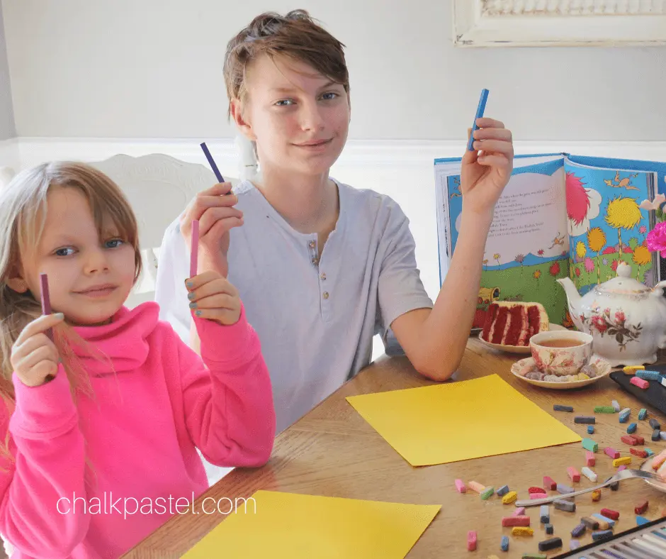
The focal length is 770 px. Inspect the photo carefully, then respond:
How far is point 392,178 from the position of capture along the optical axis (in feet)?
8.45

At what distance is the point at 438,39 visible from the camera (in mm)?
2383

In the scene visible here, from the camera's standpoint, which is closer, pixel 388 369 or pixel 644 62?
pixel 388 369

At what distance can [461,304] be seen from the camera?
121 cm

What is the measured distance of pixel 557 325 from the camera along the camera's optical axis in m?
1.39

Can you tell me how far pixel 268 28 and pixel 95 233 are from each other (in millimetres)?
534

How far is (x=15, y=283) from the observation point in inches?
35.8

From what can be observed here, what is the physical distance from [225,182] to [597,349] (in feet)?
2.05

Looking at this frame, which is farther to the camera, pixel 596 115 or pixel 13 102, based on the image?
pixel 13 102

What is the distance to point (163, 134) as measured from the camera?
106 inches

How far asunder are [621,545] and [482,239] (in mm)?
624

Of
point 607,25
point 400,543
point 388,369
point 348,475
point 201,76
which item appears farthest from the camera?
point 201,76

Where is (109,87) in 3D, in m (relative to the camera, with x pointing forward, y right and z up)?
(2.73, -0.80, 0.68)

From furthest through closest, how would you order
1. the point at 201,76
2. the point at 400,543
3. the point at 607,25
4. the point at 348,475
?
the point at 201,76
the point at 607,25
the point at 348,475
the point at 400,543

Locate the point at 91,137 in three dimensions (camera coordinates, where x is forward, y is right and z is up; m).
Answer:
(2.78, -0.88, 0.51)

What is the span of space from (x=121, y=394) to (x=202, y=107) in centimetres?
187

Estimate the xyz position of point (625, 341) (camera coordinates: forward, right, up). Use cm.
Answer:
(116, 44, -9)

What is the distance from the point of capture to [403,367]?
3.99 feet

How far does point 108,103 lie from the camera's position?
2740 millimetres

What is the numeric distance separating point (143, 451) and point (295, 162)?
0.56m

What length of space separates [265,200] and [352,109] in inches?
48.9

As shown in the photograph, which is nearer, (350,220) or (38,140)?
(350,220)

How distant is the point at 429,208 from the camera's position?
8.47 ft
